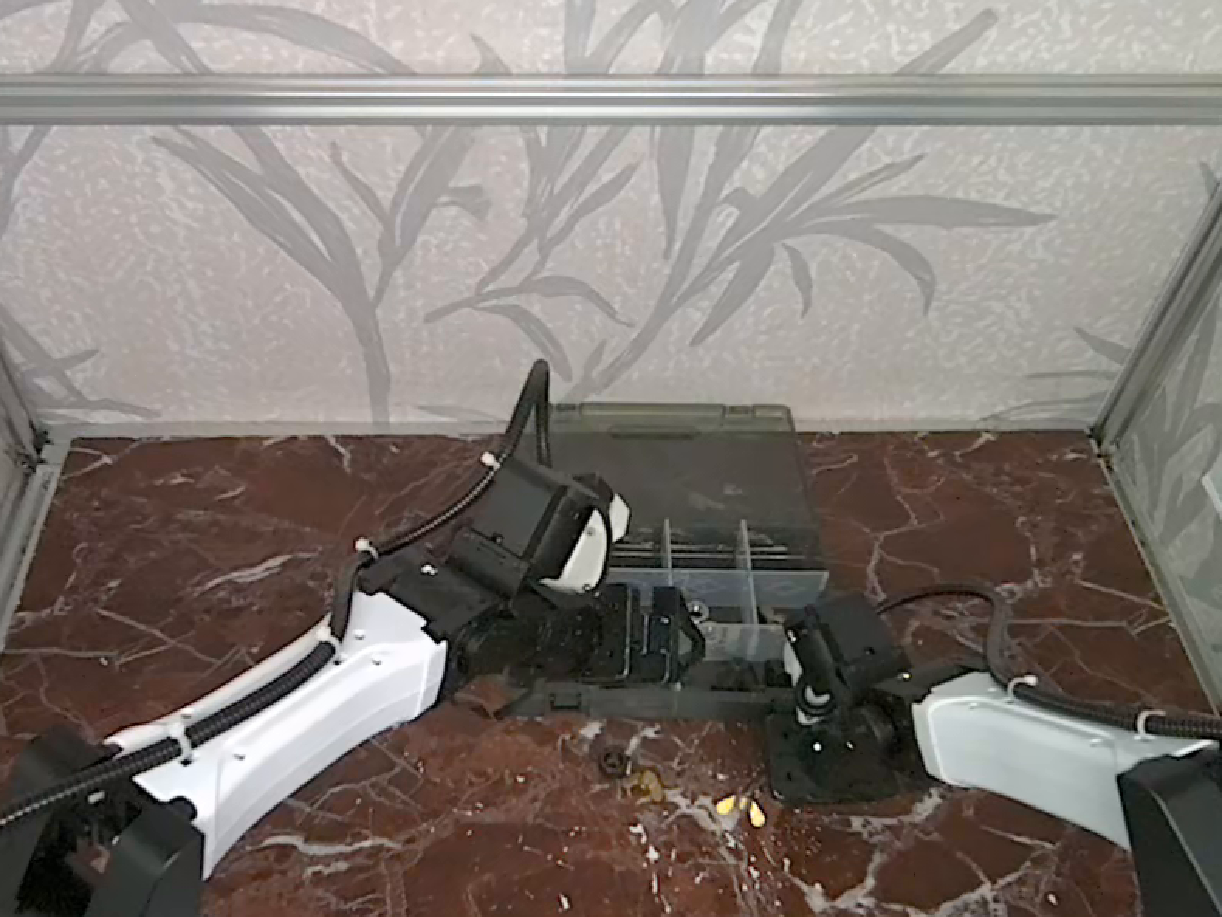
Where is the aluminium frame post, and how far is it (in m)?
(1184, 293), 1.116 m
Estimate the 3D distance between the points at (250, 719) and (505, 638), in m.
0.18
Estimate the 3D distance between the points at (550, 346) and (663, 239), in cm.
16.9
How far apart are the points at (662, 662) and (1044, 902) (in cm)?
41.9
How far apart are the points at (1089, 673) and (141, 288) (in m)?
0.98
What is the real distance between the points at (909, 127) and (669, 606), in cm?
54.5
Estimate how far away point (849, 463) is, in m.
1.22
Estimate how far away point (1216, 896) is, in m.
0.48
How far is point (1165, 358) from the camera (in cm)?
116.7
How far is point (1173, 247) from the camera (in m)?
1.11
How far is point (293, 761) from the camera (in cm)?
54.2
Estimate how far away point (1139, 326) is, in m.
1.19
